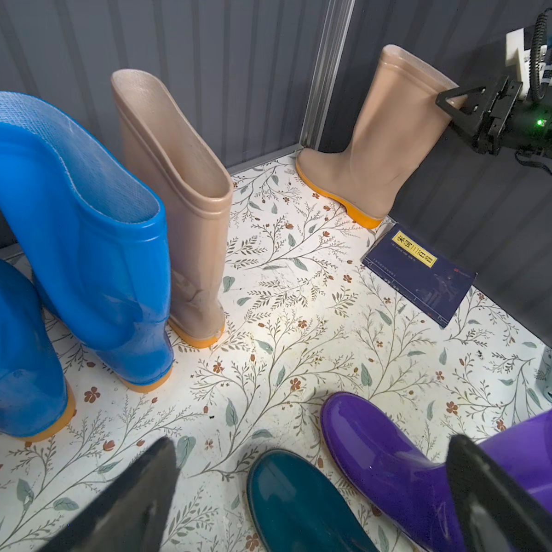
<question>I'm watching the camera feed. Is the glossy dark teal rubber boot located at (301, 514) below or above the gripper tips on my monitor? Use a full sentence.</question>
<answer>The glossy dark teal rubber boot located at (301, 514) appears below the gripper tips in the photo.</answer>
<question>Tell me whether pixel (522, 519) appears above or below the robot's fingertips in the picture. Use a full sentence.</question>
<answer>In the picture, pixel (522, 519) is below the robot's fingertips.</answer>
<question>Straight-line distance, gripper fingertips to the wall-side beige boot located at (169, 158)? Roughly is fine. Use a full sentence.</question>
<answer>The gap from the gripper tips to the wall-side beige boot located at (169, 158) is around 21 cm.</answer>
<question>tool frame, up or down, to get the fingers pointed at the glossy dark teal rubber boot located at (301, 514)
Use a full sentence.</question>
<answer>For pointing at the glossy dark teal rubber boot located at (301, 514), the required vertical shift in the end effector's frame is down.</answer>
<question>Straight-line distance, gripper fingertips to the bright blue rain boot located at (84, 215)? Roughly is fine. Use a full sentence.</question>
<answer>The gap from the gripper tips to the bright blue rain boot located at (84, 215) is around 18 cm.</answer>
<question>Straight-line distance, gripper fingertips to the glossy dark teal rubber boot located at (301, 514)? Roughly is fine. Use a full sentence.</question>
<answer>The gap from the gripper tips to the glossy dark teal rubber boot located at (301, 514) is around 26 cm.</answer>
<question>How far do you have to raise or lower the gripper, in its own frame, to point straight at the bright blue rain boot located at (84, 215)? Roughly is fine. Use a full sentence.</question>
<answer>The up/down move of the end effector in its own frame that lines it up with the bright blue rain boot located at (84, 215) is 4 cm up.</answer>
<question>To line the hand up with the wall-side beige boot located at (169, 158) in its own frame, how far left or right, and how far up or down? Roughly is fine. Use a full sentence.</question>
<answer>In the gripper's own frame, pointing the fingers straight at the wall-side beige boot located at (169, 158) calls for a shift of 10 cm left and 6 cm up.</answer>
